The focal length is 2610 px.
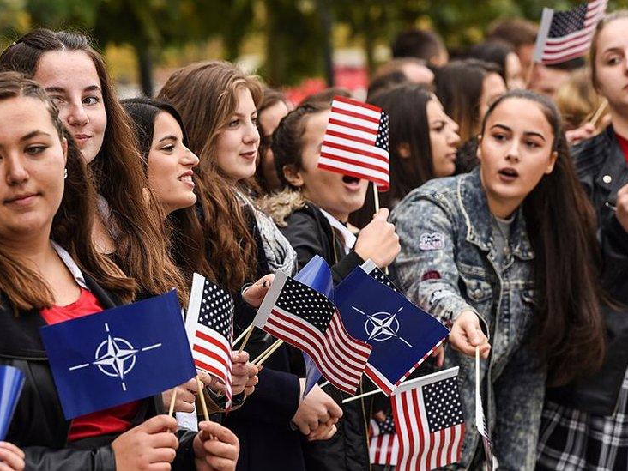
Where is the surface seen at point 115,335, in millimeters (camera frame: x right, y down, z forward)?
(-506, 254, 6643)

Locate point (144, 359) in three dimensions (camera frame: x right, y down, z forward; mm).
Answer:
(-439, 320, 6752)

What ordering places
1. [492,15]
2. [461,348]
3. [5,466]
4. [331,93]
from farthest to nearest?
[492,15] → [331,93] → [461,348] → [5,466]

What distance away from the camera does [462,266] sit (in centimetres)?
1062

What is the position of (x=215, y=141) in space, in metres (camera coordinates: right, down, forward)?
(-0.37, -0.36, 9.81)

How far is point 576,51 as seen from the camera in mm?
15153

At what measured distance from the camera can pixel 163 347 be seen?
22.4 ft

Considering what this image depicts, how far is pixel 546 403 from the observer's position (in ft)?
38.4

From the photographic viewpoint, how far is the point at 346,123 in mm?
10458

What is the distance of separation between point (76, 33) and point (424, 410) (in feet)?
7.45

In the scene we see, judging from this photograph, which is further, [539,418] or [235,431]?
[539,418]

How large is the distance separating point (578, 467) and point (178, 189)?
11.0 feet

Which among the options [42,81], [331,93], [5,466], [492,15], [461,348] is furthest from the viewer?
[492,15]

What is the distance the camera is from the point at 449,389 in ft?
32.9

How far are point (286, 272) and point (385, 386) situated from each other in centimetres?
57

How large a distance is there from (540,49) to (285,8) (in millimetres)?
7900

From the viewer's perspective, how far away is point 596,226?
11.4m

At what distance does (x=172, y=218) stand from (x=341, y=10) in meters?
14.5

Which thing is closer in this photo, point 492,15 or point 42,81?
point 42,81

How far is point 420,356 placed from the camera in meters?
8.81

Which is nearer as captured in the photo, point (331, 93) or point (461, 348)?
point (461, 348)

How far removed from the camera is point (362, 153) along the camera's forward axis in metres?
10.3

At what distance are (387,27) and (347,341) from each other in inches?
625
